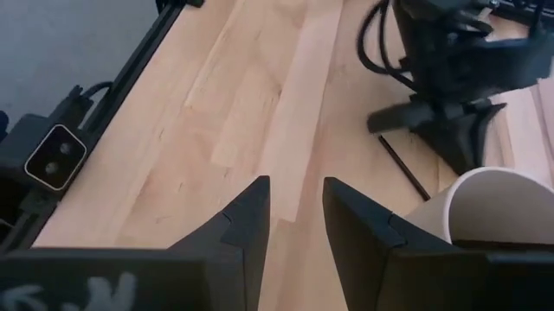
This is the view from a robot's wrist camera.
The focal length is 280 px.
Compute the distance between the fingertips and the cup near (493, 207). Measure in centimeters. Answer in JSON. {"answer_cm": 13.9}
